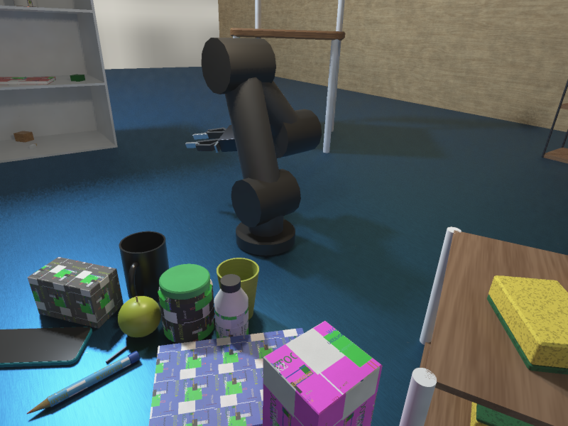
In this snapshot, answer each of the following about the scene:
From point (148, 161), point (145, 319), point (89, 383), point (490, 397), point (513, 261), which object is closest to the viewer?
point (490, 397)

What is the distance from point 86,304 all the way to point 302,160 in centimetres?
102.3

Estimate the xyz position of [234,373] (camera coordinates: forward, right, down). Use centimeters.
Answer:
(51.8, -6.8, 22.1)

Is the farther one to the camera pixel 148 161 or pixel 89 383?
pixel 148 161

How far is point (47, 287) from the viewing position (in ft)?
2.039

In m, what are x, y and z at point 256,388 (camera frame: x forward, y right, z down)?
(0.498, -0.036, 0.232)

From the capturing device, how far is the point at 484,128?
210.0cm

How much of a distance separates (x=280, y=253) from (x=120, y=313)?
0.367 meters

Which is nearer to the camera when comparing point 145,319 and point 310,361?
point 310,361

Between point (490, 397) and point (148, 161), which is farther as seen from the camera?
point (148, 161)

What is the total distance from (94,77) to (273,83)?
1.107 metres

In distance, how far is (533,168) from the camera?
1.475 meters

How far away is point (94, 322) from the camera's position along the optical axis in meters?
0.627

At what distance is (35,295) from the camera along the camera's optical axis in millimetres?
639

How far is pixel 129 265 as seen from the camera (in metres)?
0.656

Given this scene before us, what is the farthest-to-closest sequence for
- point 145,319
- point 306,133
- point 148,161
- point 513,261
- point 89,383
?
point 148,161 > point 306,133 > point 145,319 > point 89,383 > point 513,261

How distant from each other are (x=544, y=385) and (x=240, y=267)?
0.469 meters

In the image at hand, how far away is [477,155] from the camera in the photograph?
1.620 metres

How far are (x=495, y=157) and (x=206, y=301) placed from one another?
1469 millimetres

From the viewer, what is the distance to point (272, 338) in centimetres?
58.0

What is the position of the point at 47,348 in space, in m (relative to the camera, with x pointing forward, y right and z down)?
(0.579, -0.363, 0.209)

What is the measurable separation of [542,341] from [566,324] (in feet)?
0.127

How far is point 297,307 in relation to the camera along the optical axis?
2.277 ft
